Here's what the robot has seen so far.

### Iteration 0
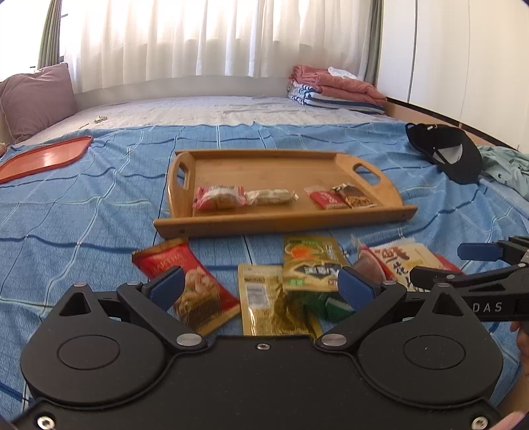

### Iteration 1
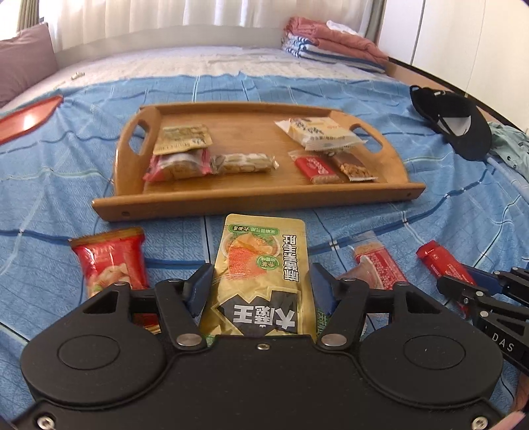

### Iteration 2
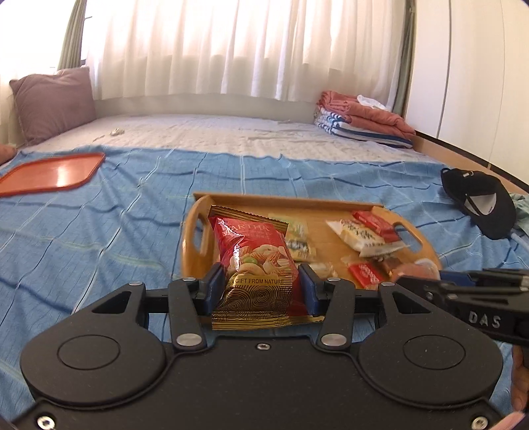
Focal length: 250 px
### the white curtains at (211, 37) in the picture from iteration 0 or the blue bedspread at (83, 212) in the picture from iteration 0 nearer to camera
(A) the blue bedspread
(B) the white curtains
(A) the blue bedspread

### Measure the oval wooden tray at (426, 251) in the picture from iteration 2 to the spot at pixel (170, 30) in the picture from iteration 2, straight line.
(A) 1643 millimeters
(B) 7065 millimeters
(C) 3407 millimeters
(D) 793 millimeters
(A) 1643 millimeters

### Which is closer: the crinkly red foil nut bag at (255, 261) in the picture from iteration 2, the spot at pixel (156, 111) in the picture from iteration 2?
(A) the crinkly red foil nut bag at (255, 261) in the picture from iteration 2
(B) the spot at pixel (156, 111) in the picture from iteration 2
(A) the crinkly red foil nut bag at (255, 261) in the picture from iteration 2

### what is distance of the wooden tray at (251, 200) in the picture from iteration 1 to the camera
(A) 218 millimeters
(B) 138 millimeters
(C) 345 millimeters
(A) 218 millimeters

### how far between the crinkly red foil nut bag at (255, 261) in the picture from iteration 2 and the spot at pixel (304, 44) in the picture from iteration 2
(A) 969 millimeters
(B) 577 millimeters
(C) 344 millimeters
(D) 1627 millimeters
(D) 1627 millimeters

